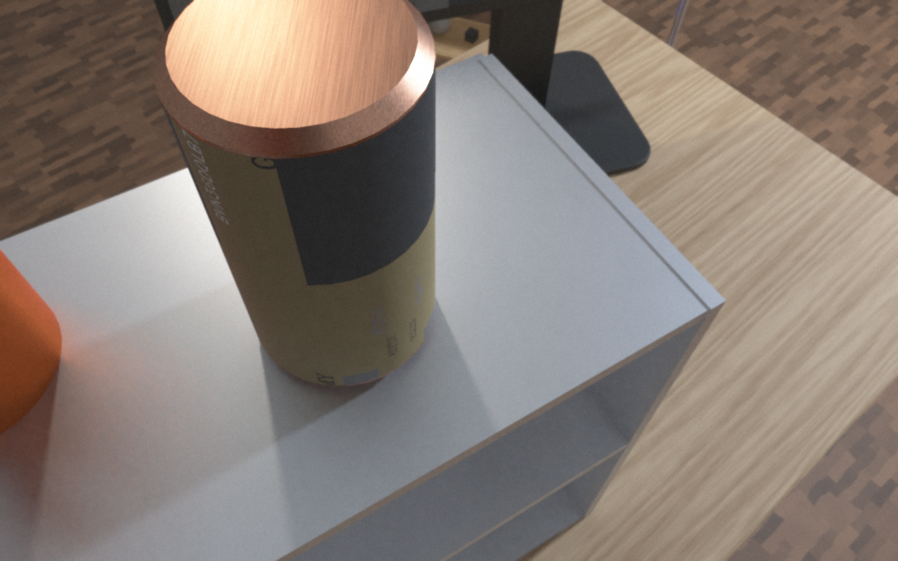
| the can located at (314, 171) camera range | 15.9 cm |
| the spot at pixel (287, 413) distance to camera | 24.8 cm |
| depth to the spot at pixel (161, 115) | 167.2 cm |
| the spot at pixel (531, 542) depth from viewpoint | 49.4 cm |
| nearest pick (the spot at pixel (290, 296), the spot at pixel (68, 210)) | the spot at pixel (290, 296) |
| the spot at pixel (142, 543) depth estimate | 22.4 cm |
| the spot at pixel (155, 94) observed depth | 171.0 cm |
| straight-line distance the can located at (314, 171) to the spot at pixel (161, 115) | 167.8 cm |
